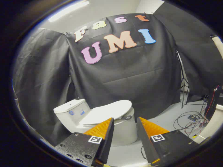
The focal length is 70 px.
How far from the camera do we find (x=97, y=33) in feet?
2.779

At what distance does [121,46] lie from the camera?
0.787 meters

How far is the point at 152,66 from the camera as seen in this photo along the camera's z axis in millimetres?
720

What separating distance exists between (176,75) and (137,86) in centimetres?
54.0

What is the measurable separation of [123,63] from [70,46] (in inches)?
39.74

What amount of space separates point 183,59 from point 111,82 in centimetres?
91.3

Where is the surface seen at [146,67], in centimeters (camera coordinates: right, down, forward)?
(37.8, -20.5, 73.9)

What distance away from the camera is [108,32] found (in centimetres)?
80.4

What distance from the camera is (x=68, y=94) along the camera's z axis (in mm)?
783

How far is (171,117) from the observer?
579 millimetres

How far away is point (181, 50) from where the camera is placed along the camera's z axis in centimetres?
45.9

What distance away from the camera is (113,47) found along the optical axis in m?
0.814

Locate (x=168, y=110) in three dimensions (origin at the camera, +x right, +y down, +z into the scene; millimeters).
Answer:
(755, 427, 729)

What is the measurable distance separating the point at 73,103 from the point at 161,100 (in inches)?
38.79

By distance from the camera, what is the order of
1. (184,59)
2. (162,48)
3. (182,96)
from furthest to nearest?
1. (182,96)
2. (162,48)
3. (184,59)

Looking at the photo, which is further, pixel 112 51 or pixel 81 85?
pixel 81 85

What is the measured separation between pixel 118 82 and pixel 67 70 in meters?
0.748

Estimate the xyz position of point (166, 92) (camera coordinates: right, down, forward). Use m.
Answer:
(0.646, 0.119, 0.706)

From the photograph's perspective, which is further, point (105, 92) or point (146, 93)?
point (105, 92)

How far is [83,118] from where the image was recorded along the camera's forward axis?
57.9 cm

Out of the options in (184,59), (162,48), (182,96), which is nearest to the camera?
(184,59)

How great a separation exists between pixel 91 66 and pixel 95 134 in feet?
3.044
